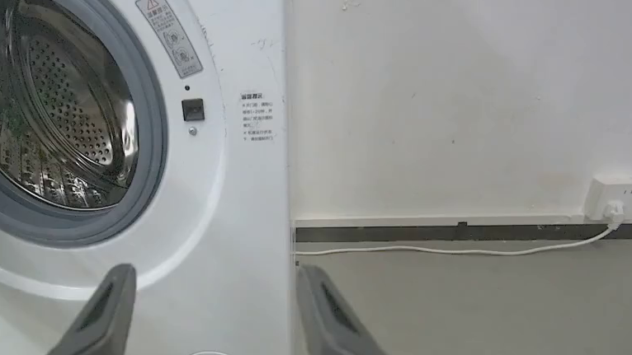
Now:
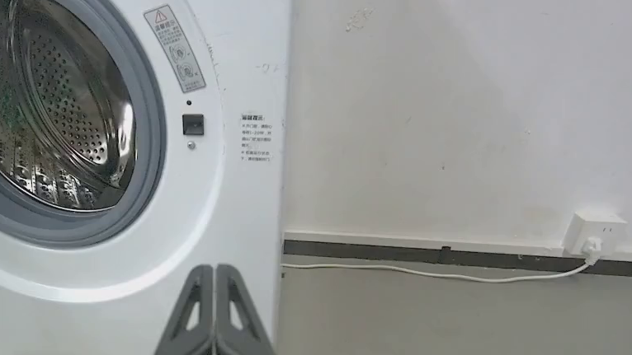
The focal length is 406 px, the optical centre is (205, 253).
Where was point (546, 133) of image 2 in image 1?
[557, 97]
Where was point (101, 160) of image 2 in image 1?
[107, 161]
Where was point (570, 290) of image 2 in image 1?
[595, 257]
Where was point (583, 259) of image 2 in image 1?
[605, 224]
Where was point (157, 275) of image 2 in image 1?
[169, 266]
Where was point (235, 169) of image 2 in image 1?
[239, 150]
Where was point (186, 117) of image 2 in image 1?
[185, 103]
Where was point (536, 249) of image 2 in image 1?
[556, 218]
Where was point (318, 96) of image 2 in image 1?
[319, 79]
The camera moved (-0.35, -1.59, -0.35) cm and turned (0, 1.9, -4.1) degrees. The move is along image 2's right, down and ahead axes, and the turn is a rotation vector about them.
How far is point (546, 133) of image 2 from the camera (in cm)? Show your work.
In image 1: (557, 97)
Lens distortion: too large to triangulate
Depth by eye ≈ 81.0 cm
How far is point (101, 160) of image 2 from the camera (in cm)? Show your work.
In image 1: (107, 161)
Lens distortion: small
Without the rotation = (107, 161) rotated by (0, -1.9, 4.1) degrees = (100, 153)
Parallax in y = 153 − 160 = -7 px, too small to triangulate
Depth by eye ≈ 85.8 cm
